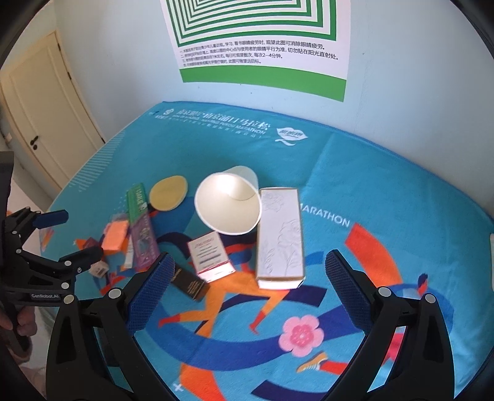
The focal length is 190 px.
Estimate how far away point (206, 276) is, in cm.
19.7
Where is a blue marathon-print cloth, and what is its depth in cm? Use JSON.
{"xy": [385, 173], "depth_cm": 28.2}
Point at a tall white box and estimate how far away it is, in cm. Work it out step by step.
Pixel: (279, 237)
Edge pixels: (257, 238), (302, 238)
Apparent span = 302 - 257 = 45 px
Actual span: about 4.6 cm
Distance = focal length * actual span / apparent span = 190 * 4.6 / 45 = 19.4 cm
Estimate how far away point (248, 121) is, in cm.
42.2
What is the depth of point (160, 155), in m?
0.390
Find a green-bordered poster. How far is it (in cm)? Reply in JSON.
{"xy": [262, 46], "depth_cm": 30.5}
